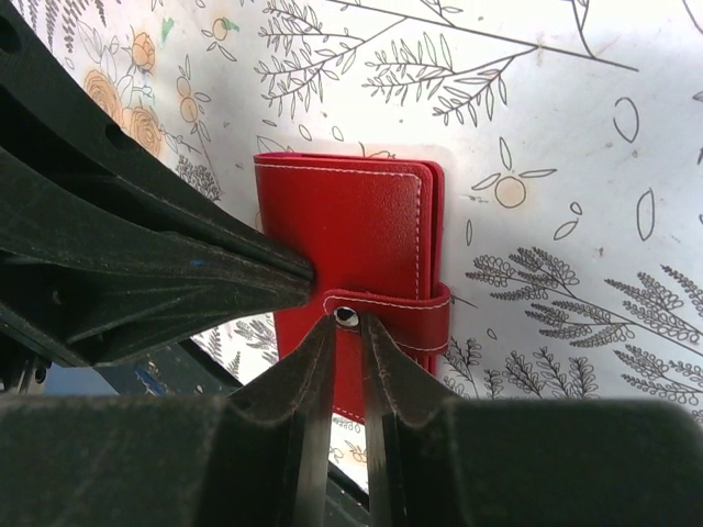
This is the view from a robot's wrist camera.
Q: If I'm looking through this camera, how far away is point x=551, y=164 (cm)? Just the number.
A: 11.8
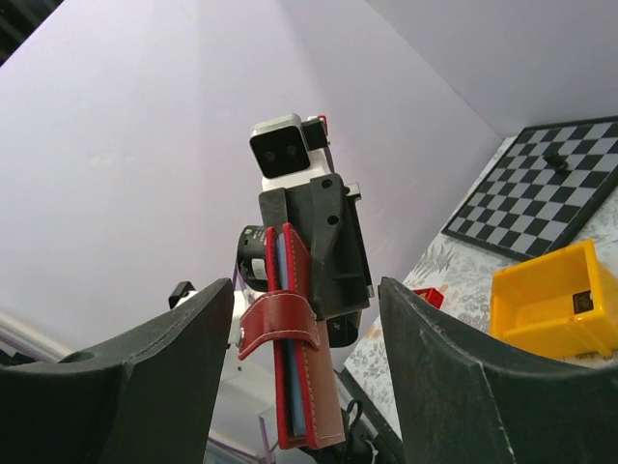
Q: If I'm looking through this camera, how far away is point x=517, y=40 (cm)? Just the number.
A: 70.9
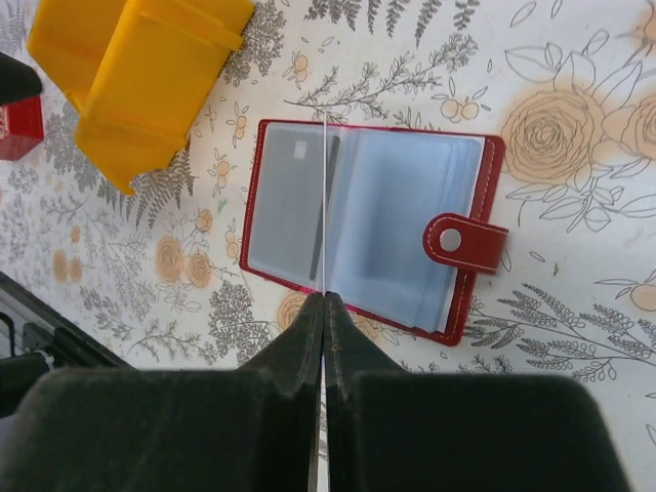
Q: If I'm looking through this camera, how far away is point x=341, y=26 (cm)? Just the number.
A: 23.5
